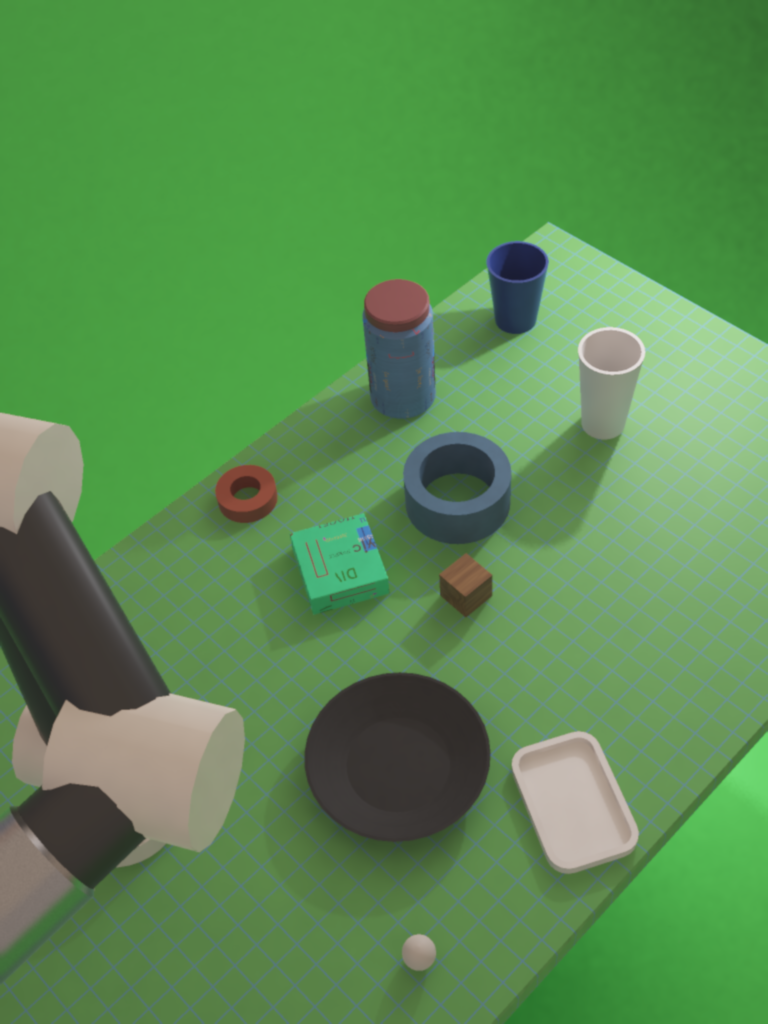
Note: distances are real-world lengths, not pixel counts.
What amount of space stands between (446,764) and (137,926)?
0.295 m

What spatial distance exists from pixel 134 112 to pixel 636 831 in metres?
2.301

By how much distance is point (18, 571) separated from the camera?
0.742 m

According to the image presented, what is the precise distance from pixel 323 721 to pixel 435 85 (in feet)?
6.880

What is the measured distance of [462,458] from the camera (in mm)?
1305

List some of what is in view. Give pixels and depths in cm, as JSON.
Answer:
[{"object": "ball", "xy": [418, 952], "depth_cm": 99.4}]

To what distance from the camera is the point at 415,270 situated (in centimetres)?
249.0

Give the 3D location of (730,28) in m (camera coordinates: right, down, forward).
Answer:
(0.807, -1.126, 2.940)

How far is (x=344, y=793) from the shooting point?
1.100 meters

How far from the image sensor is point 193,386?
233.1 cm

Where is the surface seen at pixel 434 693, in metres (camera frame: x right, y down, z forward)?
(0.046, 0.164, 1.144)

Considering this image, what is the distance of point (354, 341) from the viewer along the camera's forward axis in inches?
93.63

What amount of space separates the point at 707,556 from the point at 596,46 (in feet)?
6.671

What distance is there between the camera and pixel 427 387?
1350 mm

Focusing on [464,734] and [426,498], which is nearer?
[464,734]

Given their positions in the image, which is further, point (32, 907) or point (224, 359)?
point (224, 359)

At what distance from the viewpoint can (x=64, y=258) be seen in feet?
8.453
